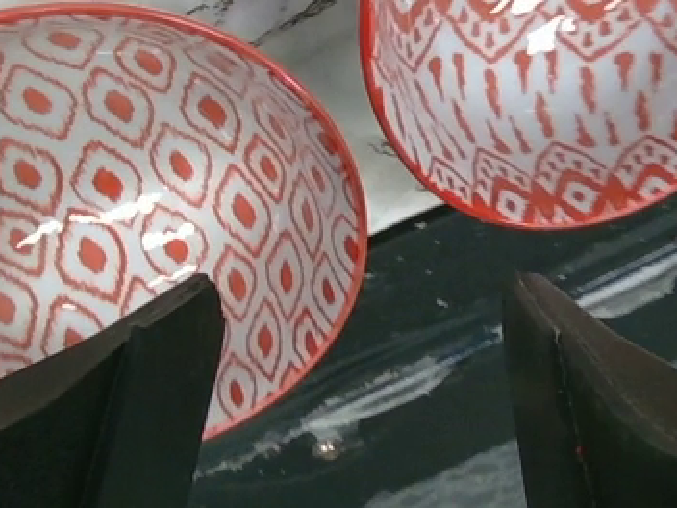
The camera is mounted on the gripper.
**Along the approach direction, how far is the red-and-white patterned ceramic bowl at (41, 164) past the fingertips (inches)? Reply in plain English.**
The along-axis distance from the fingertips to the red-and-white patterned ceramic bowl at (41, 164) works out to 2.0 inches.

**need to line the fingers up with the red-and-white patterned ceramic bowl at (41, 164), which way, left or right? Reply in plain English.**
To reach the red-and-white patterned ceramic bowl at (41, 164), the hand has to go left.

